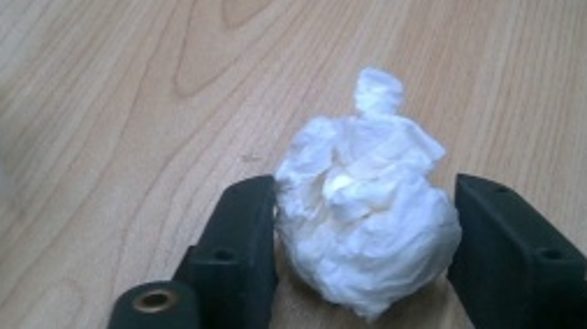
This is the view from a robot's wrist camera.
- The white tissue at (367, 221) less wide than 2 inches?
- Yep.
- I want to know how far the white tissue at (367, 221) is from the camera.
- Close to 3.3 inches.
